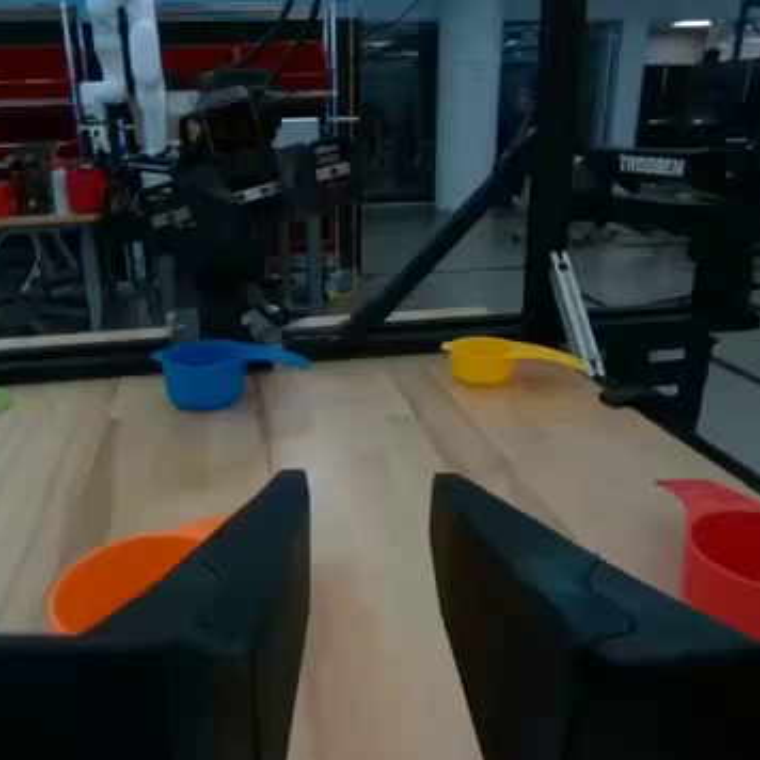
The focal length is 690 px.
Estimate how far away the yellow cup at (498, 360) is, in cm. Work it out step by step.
True size ≈ 12.4 cm
Edge pixels: (451, 360), (579, 360)
Size in the image = 579 − 451 = 128 px
Distance = focal length × true size ÷ size in the image = 690 × 12.4 ÷ 128 = 66.8 cm
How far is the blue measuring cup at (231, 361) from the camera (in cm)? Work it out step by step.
True size ≈ 5.9 cm
Edge pixels: (228, 340), (238, 399)
Size in the image = √((238 − 228)² + (399 − 340)²) = 60 px
Distance = focal length × true size ÷ size in the image = 690 × 5.9 ÷ 60 = 67.9 cm
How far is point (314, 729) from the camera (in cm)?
30.6
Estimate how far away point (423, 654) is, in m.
0.346
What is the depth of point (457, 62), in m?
4.863
